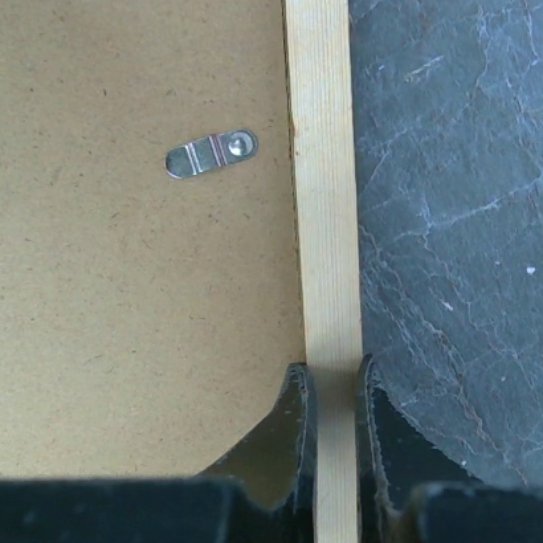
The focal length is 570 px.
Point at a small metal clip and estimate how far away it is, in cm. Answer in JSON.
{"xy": [227, 148], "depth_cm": 14.2}
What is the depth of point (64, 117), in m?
0.14
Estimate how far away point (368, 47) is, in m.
0.15
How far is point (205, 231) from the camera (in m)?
0.14
